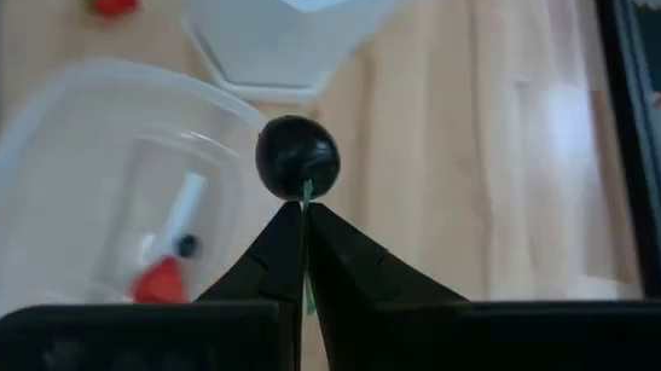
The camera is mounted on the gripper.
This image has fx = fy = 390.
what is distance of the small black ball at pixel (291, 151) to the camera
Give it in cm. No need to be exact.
11cm from the camera.
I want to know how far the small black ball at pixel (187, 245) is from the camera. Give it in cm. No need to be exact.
Looks like 26cm.
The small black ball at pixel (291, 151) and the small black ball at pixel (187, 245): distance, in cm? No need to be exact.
roughly 18cm
